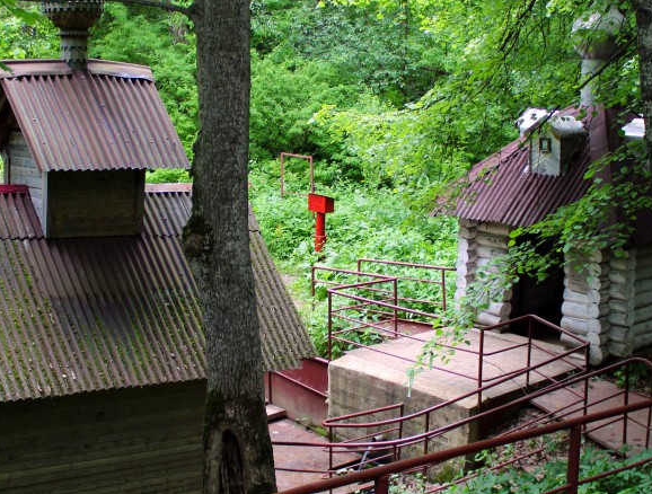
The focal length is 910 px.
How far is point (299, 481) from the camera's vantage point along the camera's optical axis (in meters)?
12.8

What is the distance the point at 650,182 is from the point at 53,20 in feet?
23.6

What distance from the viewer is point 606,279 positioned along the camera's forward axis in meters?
13.5

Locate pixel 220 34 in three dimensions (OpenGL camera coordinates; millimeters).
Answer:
(-595, 1196, -5125)

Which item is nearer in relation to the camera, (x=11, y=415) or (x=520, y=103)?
(x=11, y=415)

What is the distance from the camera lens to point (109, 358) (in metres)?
9.07

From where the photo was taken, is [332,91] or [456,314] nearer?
[456,314]

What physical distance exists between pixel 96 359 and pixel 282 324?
7.10ft

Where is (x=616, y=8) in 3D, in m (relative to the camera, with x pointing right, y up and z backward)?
(3.31, 2.72, -10.54)

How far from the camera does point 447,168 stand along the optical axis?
36.0 feet

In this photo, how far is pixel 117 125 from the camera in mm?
9946

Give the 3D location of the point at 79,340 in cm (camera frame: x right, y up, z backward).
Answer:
(-249, -94, -909)

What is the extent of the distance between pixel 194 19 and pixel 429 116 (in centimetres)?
555

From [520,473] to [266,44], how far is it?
26.5m

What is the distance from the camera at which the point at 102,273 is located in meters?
9.74

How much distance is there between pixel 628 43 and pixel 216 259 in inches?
262

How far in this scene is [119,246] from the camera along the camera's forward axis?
10065mm

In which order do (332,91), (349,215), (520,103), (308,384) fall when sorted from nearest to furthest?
(520,103)
(308,384)
(349,215)
(332,91)

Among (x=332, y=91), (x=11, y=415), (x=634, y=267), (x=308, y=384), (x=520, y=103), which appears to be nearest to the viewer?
(x=11, y=415)

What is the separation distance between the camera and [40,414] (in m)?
9.35

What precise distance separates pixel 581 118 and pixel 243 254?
32.5 ft

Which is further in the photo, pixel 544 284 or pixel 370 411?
pixel 544 284

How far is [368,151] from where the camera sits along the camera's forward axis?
1180cm
